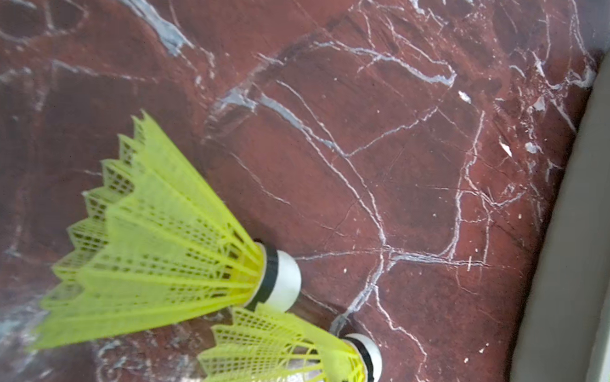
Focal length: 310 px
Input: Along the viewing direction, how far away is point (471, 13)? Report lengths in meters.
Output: That's 0.192m.
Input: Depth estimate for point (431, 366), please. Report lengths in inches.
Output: Maybe 6.9in.
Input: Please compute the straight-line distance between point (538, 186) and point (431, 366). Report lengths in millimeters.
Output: They're about 148mm apart.
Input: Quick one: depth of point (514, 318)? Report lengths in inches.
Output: 8.0in from the camera.
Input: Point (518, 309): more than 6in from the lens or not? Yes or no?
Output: yes
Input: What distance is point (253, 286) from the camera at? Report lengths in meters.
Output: It's about 0.113m away.
